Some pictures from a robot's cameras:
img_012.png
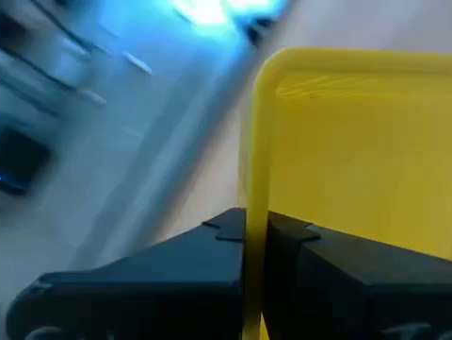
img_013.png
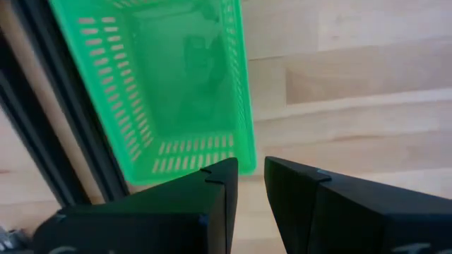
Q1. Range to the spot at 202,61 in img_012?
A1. 89.2in

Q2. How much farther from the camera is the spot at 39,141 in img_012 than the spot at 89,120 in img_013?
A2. 99.4in

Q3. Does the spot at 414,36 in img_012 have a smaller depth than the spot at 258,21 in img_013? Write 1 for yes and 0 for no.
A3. 0

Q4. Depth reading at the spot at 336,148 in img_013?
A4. 9.8in

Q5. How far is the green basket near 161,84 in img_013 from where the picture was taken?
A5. 8.5in

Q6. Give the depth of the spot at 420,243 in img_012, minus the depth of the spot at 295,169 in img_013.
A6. 3.5in

